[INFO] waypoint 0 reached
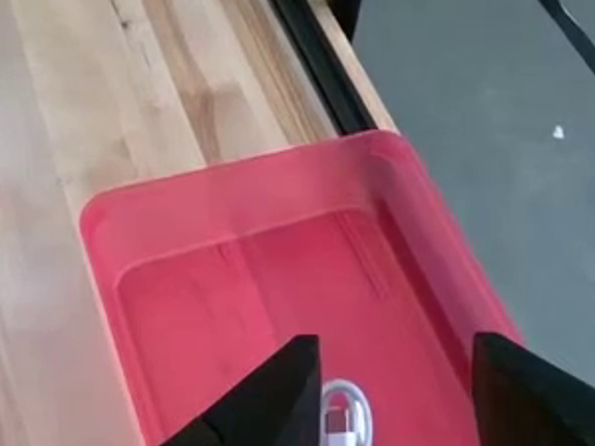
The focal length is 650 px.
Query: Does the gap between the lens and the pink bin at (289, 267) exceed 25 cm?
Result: Yes
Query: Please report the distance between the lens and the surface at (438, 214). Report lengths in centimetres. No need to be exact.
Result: 37 cm
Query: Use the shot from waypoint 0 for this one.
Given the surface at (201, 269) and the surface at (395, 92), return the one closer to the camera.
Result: The surface at (201, 269)
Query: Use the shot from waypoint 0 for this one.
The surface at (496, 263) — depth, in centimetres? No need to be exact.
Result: 146 cm
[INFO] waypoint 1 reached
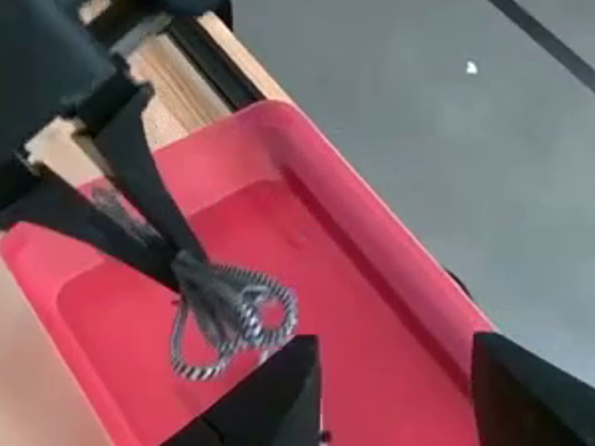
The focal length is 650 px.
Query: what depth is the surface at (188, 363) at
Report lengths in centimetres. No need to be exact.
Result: 38 cm
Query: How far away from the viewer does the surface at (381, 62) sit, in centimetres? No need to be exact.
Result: 176 cm
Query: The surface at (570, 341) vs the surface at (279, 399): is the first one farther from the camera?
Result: Yes
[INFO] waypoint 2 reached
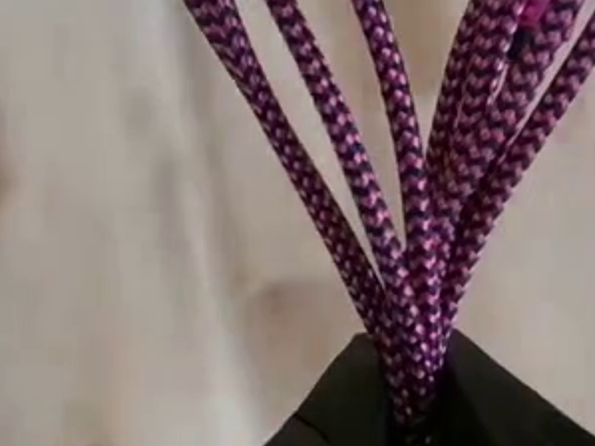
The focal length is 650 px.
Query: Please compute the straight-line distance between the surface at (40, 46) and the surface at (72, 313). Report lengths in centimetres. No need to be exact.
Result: 8 cm
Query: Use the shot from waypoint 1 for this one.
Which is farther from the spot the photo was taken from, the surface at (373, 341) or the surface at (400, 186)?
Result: The surface at (400, 186)
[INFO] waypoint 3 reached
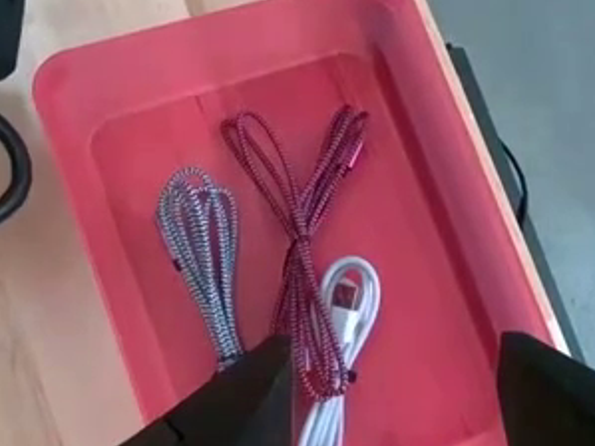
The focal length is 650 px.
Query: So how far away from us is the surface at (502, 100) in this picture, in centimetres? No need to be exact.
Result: 135 cm
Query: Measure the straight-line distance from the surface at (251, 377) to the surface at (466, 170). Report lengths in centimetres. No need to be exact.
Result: 27 cm
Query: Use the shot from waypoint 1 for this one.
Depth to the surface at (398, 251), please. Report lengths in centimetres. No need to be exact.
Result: 39 cm
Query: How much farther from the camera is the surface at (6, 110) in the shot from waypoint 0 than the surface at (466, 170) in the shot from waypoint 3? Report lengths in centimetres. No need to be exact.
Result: 9 cm
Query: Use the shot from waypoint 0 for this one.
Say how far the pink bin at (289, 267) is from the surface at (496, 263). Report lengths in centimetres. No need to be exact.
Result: 116 cm
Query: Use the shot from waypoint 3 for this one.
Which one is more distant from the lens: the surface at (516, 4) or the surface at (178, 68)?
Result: The surface at (516, 4)
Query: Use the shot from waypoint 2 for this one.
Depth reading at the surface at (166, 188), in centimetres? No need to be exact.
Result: 20 cm
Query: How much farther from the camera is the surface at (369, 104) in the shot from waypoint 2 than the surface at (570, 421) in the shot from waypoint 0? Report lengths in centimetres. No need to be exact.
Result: 14 cm
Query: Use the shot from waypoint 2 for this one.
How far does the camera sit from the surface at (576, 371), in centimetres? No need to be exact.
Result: 21 cm
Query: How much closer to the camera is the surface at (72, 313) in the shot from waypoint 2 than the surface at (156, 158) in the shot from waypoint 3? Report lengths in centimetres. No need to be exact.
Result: 16 cm
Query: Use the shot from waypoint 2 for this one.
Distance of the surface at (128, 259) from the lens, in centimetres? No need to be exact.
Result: 20 cm
